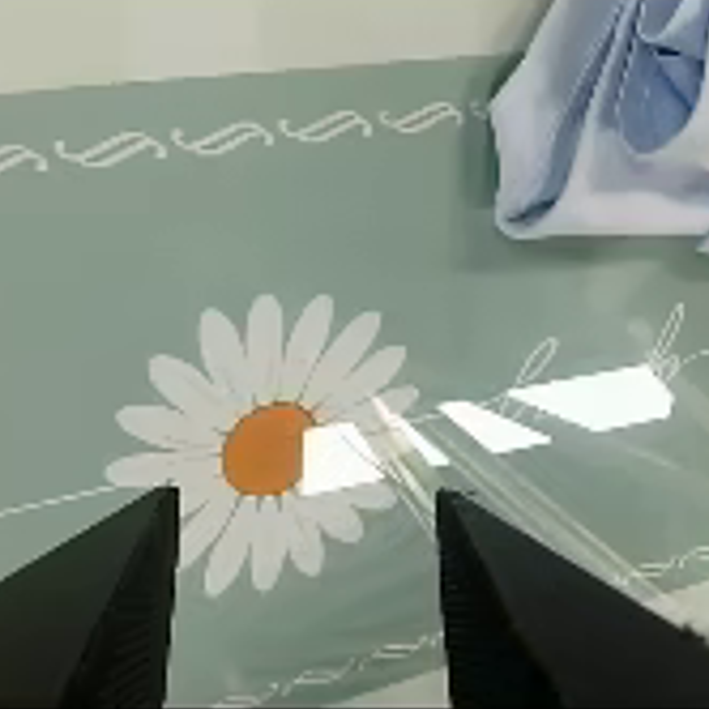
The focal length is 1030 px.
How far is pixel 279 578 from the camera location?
383 mm

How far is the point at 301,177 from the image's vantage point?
32.4 centimetres

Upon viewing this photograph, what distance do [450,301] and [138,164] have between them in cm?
12.6

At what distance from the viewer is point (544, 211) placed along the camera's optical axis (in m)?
0.374

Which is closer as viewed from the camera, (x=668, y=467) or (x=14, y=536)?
(x=14, y=536)

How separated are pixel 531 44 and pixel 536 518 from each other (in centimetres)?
19.6

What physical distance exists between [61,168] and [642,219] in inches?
8.56

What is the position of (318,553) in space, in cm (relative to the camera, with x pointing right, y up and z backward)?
(-1.4, -7.5, -38.6)

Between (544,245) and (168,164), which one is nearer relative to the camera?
(168,164)

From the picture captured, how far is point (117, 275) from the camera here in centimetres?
30.8

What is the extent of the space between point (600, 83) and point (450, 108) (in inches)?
2.42

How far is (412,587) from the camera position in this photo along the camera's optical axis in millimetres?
417

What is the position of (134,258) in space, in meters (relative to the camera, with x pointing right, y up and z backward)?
(-0.066, 0.029, -0.309)

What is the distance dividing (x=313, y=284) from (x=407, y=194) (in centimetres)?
4.4

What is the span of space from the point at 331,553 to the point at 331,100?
0.557 ft

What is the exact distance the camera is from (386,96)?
0.328 meters

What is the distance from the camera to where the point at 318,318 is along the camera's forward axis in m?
0.346

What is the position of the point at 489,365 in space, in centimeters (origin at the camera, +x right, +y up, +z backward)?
(5.1, -0.4, -39.0)

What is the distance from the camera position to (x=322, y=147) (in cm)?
32.4

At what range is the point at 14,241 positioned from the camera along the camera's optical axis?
0.953 ft

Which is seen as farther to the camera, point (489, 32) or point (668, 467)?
point (668, 467)
